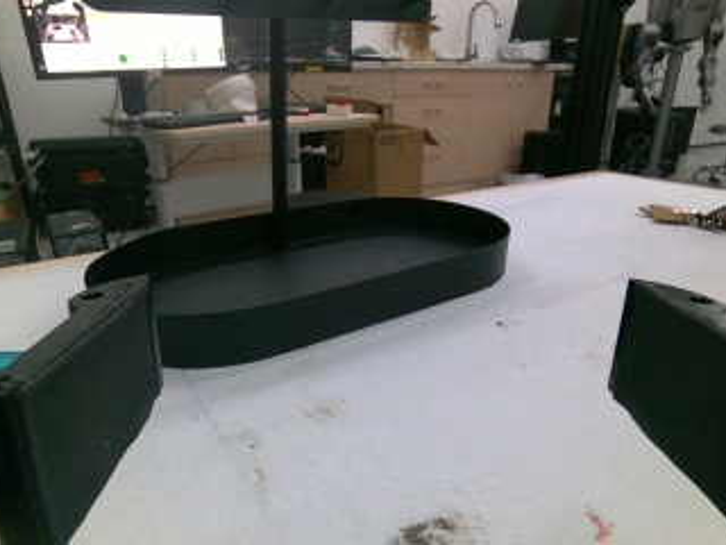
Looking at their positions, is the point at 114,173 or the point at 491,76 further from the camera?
the point at 491,76

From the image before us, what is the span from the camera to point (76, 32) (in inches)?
53.12

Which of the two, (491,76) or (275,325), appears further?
(491,76)

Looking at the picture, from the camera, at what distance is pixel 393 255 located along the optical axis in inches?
15.24

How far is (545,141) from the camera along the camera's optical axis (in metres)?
3.398

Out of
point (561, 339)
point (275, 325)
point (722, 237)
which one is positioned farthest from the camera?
point (722, 237)

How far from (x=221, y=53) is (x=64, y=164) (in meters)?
1.237

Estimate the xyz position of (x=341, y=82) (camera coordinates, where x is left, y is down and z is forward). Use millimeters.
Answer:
(117, -1005, 2596)

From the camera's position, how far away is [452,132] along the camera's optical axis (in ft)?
10.624

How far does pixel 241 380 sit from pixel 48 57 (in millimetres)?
1531

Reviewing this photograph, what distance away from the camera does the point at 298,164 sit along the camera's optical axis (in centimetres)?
205.8

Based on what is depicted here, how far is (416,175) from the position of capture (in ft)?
8.413

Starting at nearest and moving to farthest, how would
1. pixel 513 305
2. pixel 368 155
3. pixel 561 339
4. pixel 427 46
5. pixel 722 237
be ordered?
pixel 561 339 < pixel 513 305 < pixel 722 237 < pixel 368 155 < pixel 427 46

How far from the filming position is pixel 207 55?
1.613 meters

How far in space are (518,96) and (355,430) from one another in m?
3.635

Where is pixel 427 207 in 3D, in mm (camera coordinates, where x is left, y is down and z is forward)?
(-56, -57, 437)

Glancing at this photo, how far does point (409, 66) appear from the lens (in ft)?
9.366

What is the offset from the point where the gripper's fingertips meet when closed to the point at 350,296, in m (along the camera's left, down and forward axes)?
(0.011, 0.006, 0.149)

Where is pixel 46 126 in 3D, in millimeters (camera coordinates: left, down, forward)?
(1669, -772, 2475)

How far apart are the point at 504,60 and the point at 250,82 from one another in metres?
2.250

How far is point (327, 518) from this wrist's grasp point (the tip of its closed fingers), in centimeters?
8.6

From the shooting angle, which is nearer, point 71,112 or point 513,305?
point 513,305

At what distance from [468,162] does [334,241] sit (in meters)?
3.166

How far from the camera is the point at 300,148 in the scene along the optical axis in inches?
89.79

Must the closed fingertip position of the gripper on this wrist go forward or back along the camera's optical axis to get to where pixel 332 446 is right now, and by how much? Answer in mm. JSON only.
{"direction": "forward", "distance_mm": 75}

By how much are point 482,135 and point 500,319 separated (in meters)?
3.314

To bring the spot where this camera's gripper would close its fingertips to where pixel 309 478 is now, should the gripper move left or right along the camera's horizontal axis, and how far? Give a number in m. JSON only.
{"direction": "left", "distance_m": 0.023}
